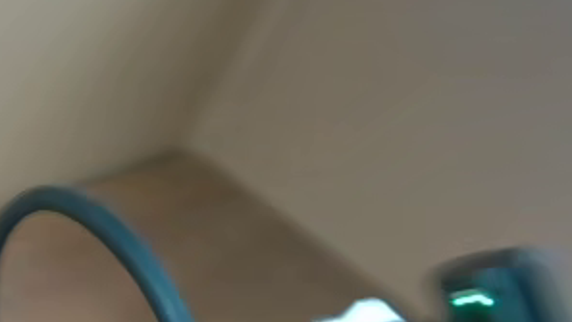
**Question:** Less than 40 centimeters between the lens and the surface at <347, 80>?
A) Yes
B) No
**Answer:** B

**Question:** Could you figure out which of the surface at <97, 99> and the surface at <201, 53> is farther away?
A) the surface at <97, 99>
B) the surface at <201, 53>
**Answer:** B

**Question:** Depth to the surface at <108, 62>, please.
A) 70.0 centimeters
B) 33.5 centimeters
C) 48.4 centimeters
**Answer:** A

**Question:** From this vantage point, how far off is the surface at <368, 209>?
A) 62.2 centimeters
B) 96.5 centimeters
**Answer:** B

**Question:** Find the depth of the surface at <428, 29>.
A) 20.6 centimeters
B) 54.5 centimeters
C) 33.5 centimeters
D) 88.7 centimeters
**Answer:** D

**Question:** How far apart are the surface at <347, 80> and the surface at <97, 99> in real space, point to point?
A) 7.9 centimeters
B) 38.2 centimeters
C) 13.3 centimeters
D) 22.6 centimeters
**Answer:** B

